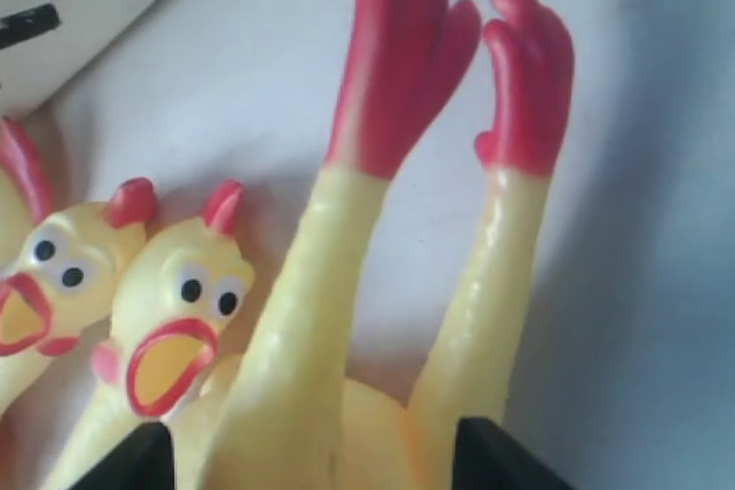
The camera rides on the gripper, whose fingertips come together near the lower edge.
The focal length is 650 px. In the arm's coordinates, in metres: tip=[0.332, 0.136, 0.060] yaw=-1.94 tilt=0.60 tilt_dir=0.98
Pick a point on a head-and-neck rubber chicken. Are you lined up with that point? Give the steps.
Head-and-neck rubber chicken: at (59, 286)
Where the gripper would land if lowered vertically: (318, 461)
Gap right in the image ≈ -0.114 m
Gap up in the image ≈ 0.012 m
Image right, in the arm's axes = (cos(yaw), sin(yaw)) = (cos(-1.94), sin(-1.94)) = (-0.361, -0.933)
Image up, in the arm's axes = (-sin(yaw), cos(yaw)) = (0.933, -0.361)
Move = gap right × image right + gap up × image up = -0.114 × (-0.361, -0.933) + 0.012 × (0.933, -0.361) = (0.052, 0.102) m
New position = tip + move = (0.332, 0.136) + (0.052, 0.102) = (0.384, 0.238) m
Distance to move = √(0.052² + 0.102²) = 0.114 m
Lined up (within 0.02 m)? 0.114 ≥ 0.02, so no
